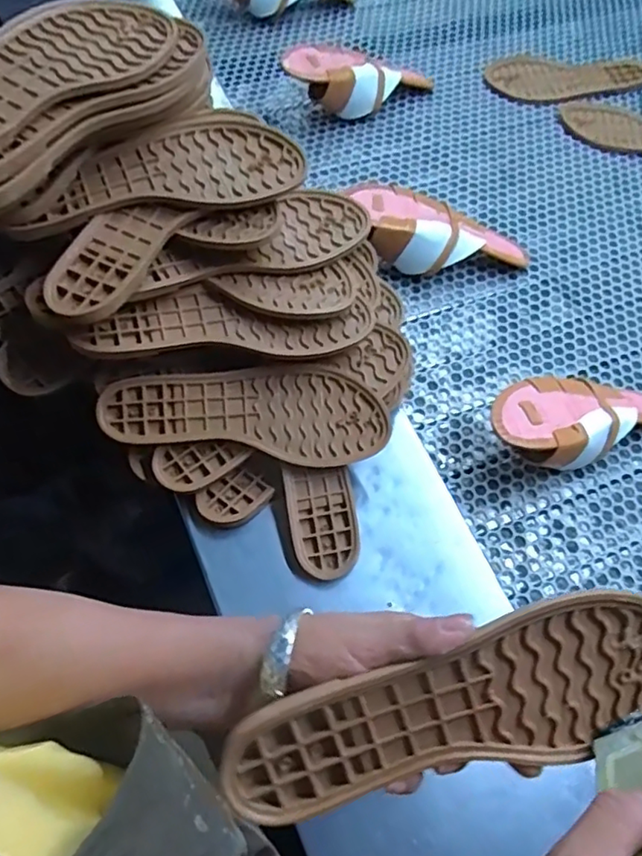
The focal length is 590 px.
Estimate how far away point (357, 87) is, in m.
0.761
